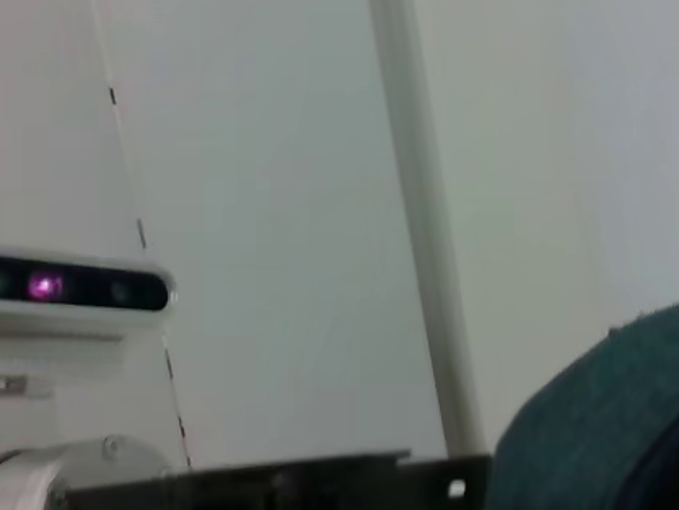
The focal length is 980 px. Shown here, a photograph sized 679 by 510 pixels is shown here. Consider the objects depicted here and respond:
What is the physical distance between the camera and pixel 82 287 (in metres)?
0.361

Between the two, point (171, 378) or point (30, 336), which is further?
point (171, 378)

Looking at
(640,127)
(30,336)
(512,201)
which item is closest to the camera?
(30,336)

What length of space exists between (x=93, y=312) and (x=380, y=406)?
0.804 metres

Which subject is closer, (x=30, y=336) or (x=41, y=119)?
(x=30, y=336)

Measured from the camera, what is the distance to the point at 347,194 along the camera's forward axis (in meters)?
1.119

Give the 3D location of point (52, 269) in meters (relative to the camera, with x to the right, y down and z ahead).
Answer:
(-0.101, 0.005, 0.354)

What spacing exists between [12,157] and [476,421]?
616mm

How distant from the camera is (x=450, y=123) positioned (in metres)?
1.056

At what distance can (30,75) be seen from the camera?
3.773 ft

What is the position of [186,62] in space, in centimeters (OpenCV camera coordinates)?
(-17.3, -21.8, 112.8)

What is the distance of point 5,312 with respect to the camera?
1.100 feet

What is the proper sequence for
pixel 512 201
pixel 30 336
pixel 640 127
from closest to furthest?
pixel 30 336 → pixel 640 127 → pixel 512 201

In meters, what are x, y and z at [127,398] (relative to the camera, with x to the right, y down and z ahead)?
(-0.236, 0.160, 1.111)

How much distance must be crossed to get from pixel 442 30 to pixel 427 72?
2.53 inches

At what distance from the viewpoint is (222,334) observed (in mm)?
1120

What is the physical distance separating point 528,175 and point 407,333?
29.2cm

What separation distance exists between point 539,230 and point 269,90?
375 mm

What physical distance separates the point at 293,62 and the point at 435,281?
0.298 m

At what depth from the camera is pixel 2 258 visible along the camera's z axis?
34.2 cm

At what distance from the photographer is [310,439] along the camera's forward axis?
1139mm

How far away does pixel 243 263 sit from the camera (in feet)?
3.667
